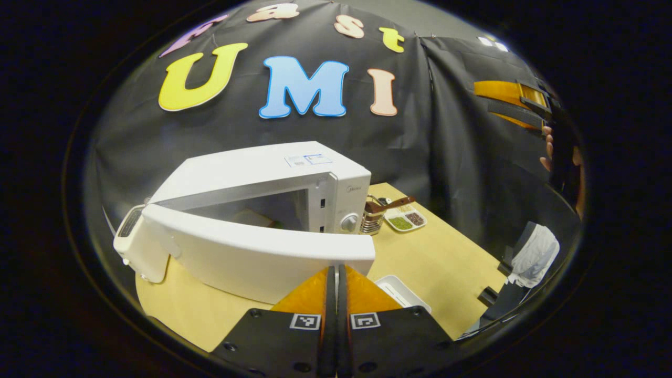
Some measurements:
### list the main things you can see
microwave, wooden table, colorful letters, black curtain, small trays, gripper jaws

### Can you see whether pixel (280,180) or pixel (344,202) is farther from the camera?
Pixel (344,202).

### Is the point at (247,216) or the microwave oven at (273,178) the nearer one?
The microwave oven.

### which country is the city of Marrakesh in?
Marrakesh is in Morocco.

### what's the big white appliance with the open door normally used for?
heating up food

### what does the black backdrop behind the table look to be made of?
fabric, like a cloth curtain

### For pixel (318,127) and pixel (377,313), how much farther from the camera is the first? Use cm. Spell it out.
Fifty-seven centimetres.

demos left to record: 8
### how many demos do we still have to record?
There are 8 demos left to record.

